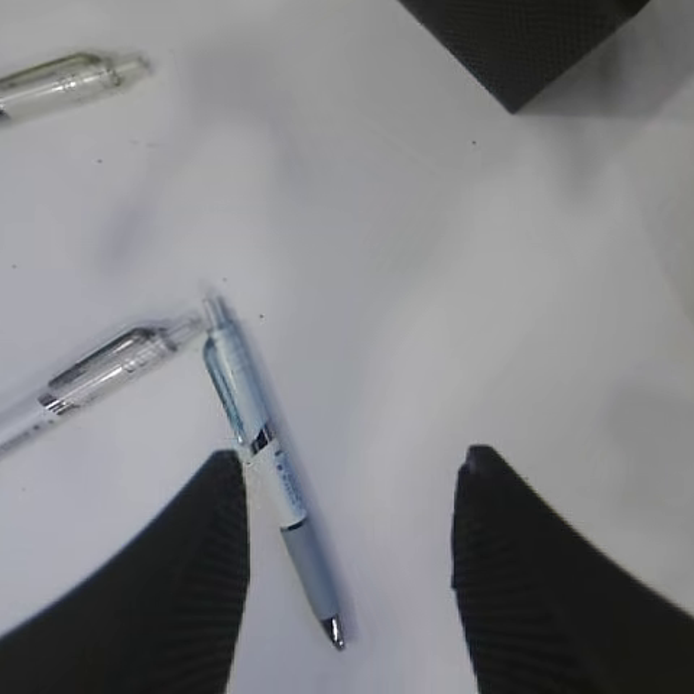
<question>Distance from the jaw tips to the blue-grey pen near (x=269, y=463) along the approach axis? A rough figure will do. Reply in plain English.</question>
<answer>The forward offset of the blue-grey pen near (x=269, y=463) from the gripper's fingertips along the gripper's axis is 13 centimetres.</answer>
<question>In order to align with the blue-grey pen near (x=269, y=463), should the arm translate left or right? Reply in plain English.</question>
<answer>From the hand's current position, the blue-grey pen near (x=269, y=463) is to the left.</answer>
